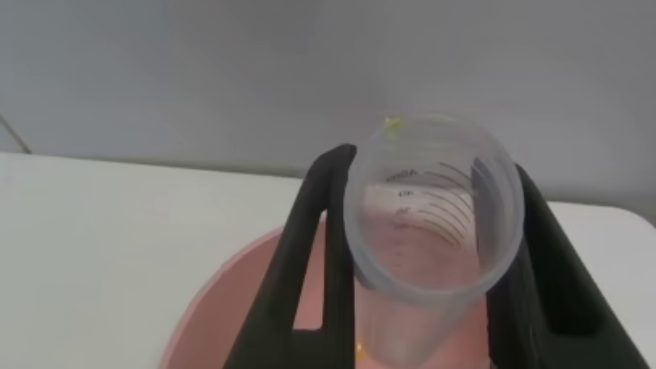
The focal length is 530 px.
> Need depth of point x=137, y=107 from the camera. Use millimetres. Use a full sentence.
The camera is separated from point x=137, y=107 by 285 millimeters.
> From where this photo was taken, how far away is point x=102, y=18? Use millimetres. Use a full sentence.
Point x=102, y=18 is at a depth of 238 millimeters.
> Does the gap between the lens and point x=503, y=58 exceed 120 millimeters? (Y/N)
Y.
